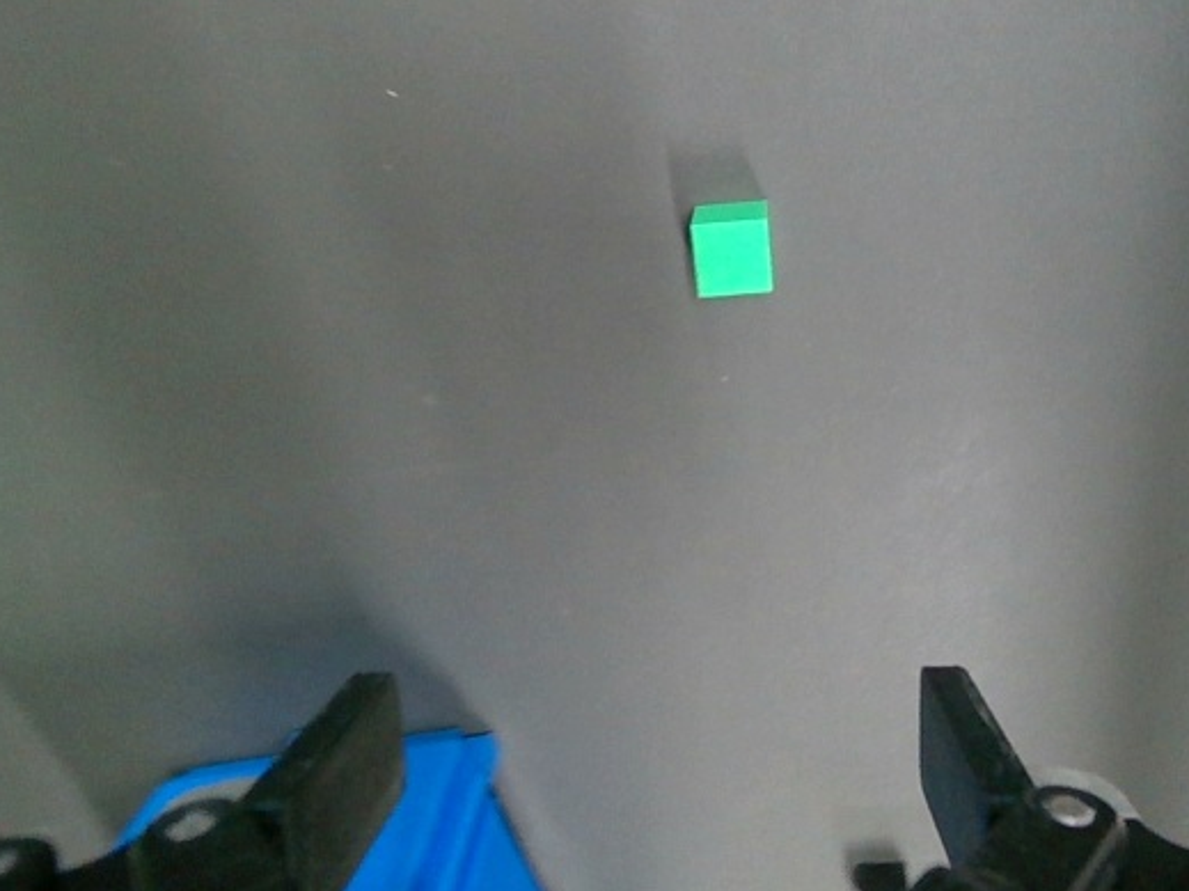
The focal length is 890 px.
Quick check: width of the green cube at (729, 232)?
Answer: 4 centimetres
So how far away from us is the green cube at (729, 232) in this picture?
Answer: 40 centimetres
